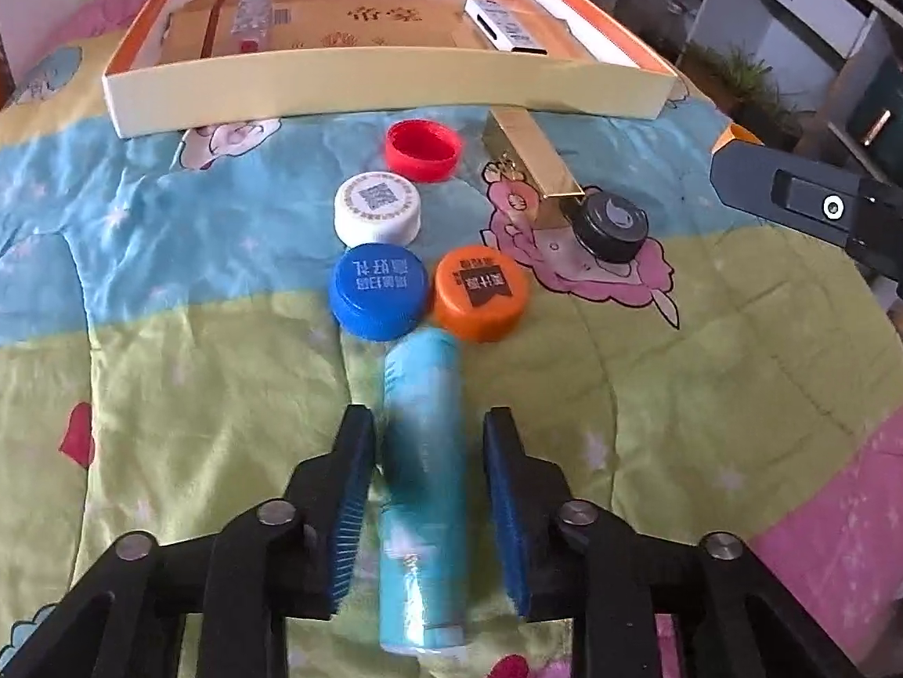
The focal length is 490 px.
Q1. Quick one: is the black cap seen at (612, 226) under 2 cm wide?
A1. no

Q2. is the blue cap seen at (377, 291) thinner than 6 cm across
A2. yes

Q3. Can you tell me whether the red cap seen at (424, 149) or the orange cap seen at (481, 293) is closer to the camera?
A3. the orange cap

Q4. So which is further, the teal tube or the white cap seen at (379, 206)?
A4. the white cap

